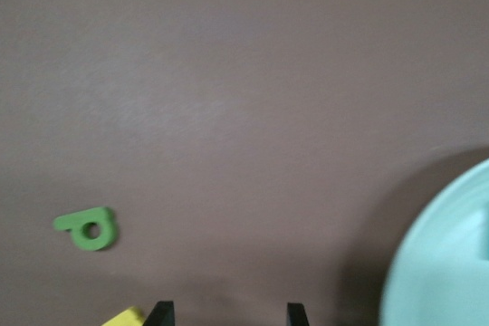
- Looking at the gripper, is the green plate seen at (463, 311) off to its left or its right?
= right
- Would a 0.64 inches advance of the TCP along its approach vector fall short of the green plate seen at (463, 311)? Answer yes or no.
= Yes.
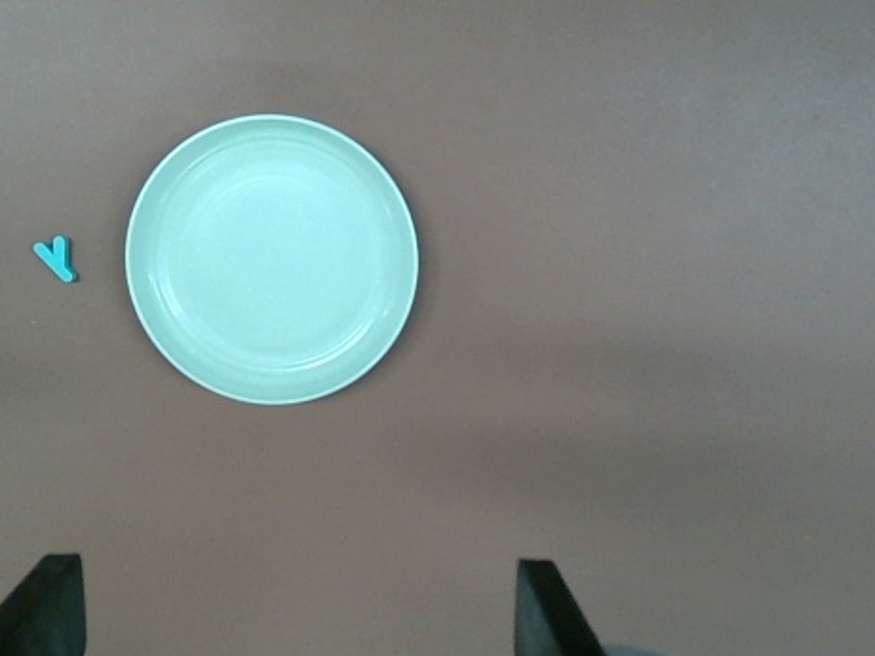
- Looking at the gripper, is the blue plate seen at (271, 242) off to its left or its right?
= left
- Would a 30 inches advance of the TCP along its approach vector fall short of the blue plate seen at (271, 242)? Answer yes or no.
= No.
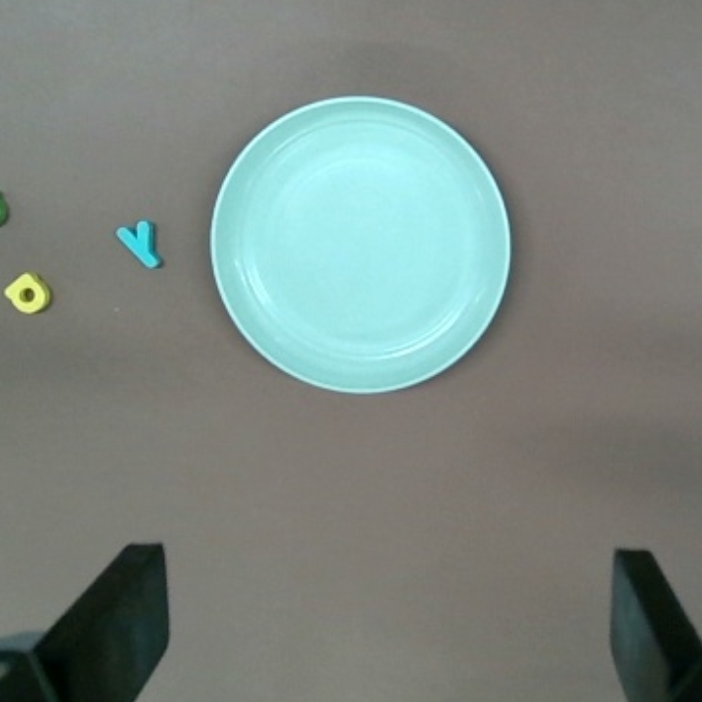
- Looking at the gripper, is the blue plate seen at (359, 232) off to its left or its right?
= left
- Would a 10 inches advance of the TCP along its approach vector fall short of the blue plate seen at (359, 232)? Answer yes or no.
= Yes.
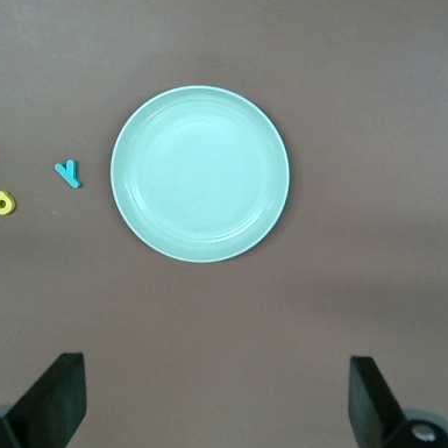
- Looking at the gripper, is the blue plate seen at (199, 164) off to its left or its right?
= left
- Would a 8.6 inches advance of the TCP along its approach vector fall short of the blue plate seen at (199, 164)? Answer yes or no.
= Yes.
